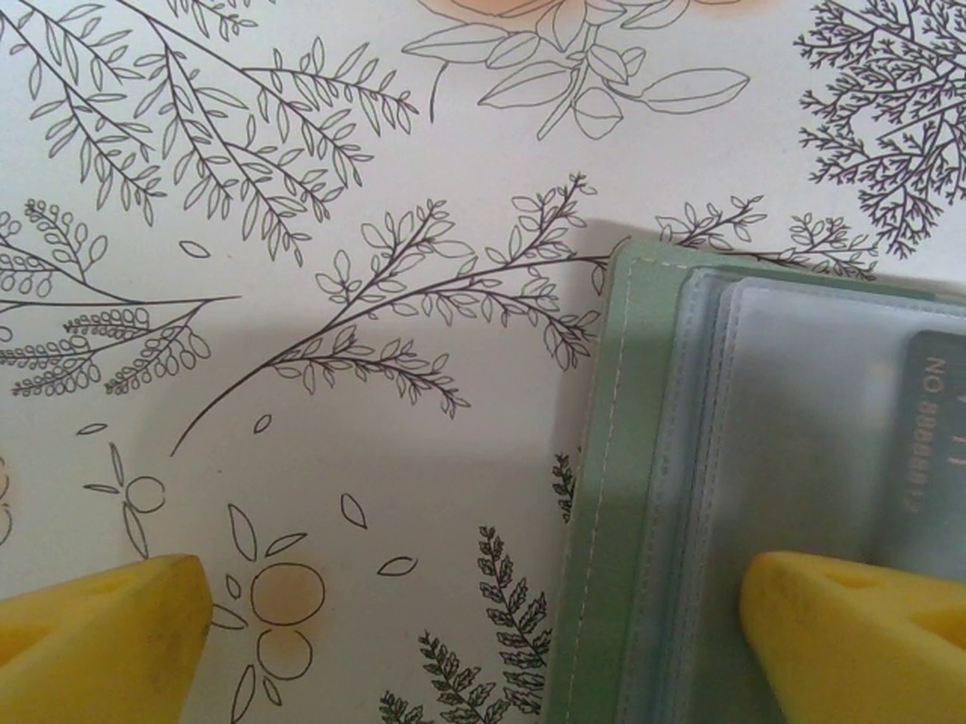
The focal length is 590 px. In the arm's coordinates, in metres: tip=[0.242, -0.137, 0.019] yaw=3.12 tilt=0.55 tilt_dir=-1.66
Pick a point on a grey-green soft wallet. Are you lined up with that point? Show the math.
Grey-green soft wallet: pixel (779, 408)
Where the gripper would land: (497, 565)
Error right in the image ≈ 0.045 m
Error up in the image ≈ 0.027 m
Image right, in the arm's axes = (cos(yaw), sin(yaw)) = (cos(3.12), sin(3.12)) = (-1.000, 0.022)
Image up, in the arm's axes = (-sin(yaw), cos(yaw)) = (-0.022, -1.000)
Move = error right × image right + error up × image up = 0.045 × (-1.000, 0.022) + 0.027 × (-0.022, -1.000) = (-0.046, -0.026) m
New position = tip + move = (0.242, -0.137) + (-0.046, -0.026) = (0.196, -0.163) m
Length of the move = √((-0.046)² + (-0.026)²) = 0.053 m
Lined up (within 0.02 m)? 0.053 ≥ 0.02, so no
